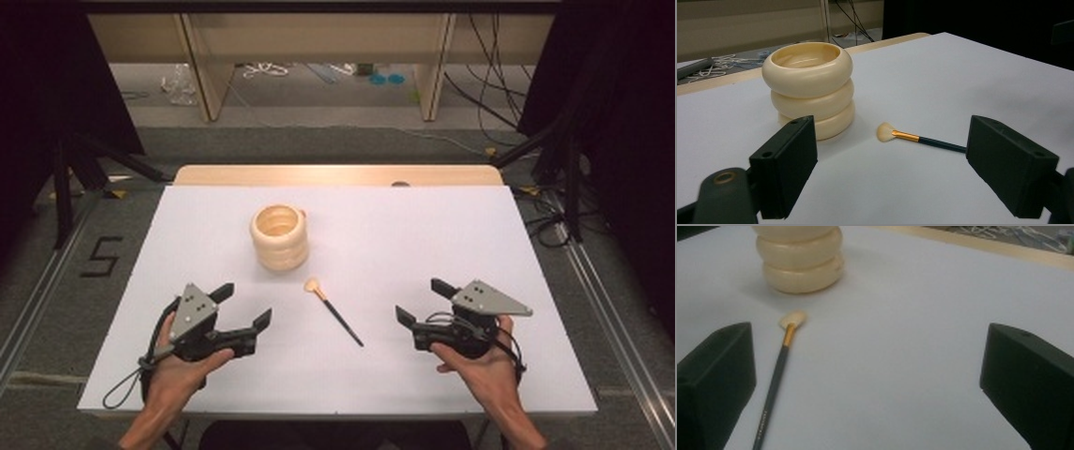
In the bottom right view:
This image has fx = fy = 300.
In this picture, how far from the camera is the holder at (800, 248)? 309 millimetres.
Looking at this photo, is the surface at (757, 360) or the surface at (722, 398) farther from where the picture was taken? The surface at (757, 360).
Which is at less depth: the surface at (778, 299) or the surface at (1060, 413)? The surface at (1060, 413).
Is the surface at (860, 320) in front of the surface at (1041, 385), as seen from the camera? No.
